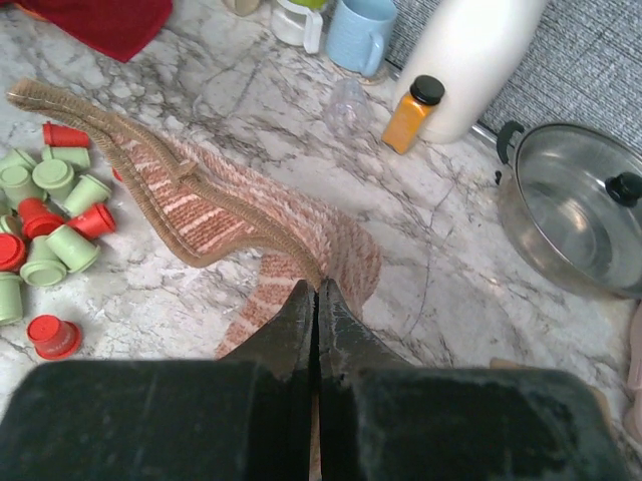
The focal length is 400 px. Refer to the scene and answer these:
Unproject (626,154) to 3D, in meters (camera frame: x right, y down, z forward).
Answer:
(0.443, -0.129, 0.569)

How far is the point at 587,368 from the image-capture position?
1.593 ft

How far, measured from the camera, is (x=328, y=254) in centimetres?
15.2

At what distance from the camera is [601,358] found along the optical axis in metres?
0.50

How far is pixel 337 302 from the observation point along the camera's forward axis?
11.5 cm

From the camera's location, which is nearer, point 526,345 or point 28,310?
point 28,310

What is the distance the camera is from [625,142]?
1.907 feet

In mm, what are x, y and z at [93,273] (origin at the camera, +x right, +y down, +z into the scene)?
(-237, 31, 404)

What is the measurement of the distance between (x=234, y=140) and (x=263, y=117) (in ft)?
0.20

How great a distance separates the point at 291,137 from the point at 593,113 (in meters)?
0.45

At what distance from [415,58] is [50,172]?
46.8 cm

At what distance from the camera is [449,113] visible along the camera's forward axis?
0.55 m

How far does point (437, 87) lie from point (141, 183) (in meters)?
0.44

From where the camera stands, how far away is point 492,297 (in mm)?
502

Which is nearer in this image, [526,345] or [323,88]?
[526,345]

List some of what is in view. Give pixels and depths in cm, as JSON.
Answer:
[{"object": "striped cloth", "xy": [251, 225], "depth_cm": 15.7}]

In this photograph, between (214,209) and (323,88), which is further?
(323,88)

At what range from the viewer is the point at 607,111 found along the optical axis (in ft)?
1.87
